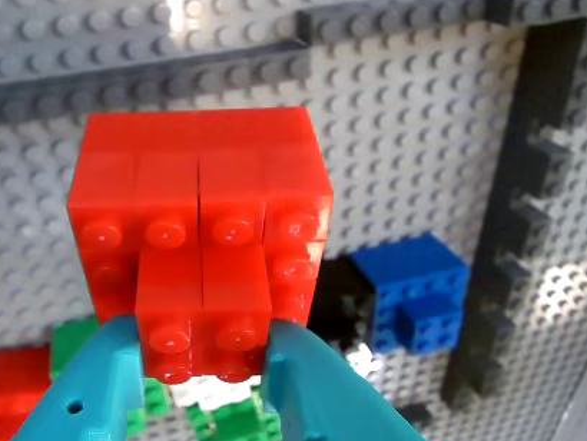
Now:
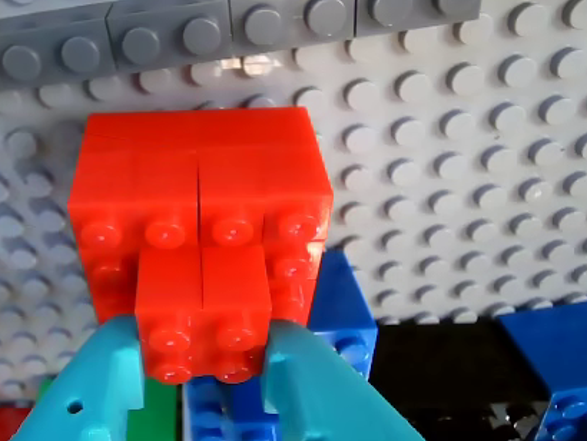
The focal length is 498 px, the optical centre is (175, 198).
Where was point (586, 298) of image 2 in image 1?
[397, 239]
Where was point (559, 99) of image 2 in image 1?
[360, 118]
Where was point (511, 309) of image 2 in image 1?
[356, 249]
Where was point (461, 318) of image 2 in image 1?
[327, 256]
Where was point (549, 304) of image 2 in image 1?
[376, 244]
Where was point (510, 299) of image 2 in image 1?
[353, 242]
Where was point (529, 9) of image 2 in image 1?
[337, 71]
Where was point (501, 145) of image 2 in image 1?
[334, 145]
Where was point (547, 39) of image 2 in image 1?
[349, 86]
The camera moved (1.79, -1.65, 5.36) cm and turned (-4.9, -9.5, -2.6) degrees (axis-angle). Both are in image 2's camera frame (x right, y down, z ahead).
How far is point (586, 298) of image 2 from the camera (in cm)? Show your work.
Same point in image 1: (397, 239)
Lens distortion: small
With the camera's turn undone = (397, 239) rotated by (4.9, 9.5, 2.6) degrees = (502, 211)
Parallax in y = 211 - 298 = -87 px
Pixels from centre = 211 - 198 = 13 px
Depth = (focal length × move down - pixels from centre × move ahead) / parallax = (498 × (-1.65) - 13 × 5.36) / (-87) = (-821.7 - 69.68) / (-87) = -891.38 / (-87) = 10.2 cm
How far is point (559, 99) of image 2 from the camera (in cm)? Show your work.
Same point in image 1: (360, 118)
Lens distortion: small
With the camera's turn undone = (360, 118) rotated by (4.9, 9.5, 2.6) degrees = (471, 76)
Parallax in x = 471 - 559 = -88 px
Pixels from centre = 471 - 175 = 296 px
Depth = (focal length × move right - pixels from centre × move ahead) / parallax = (498 × 1.79 - 296 × 5.36) / (-88) = (891.42 - 1586.56) / (-88) = -695.14 / (-88) = 7.9 cm
